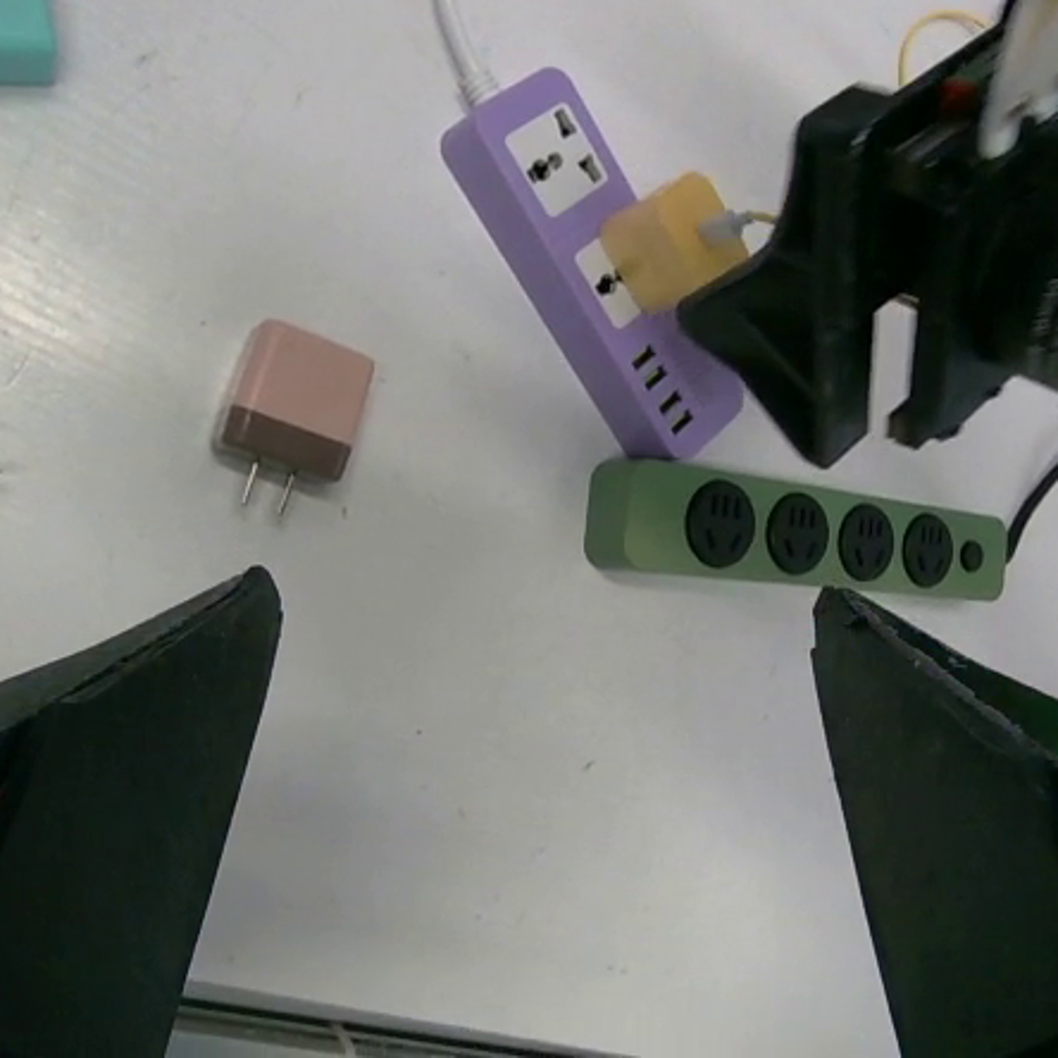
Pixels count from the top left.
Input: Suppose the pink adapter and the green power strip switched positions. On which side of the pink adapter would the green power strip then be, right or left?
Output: left
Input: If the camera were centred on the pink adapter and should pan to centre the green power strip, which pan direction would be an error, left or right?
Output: left
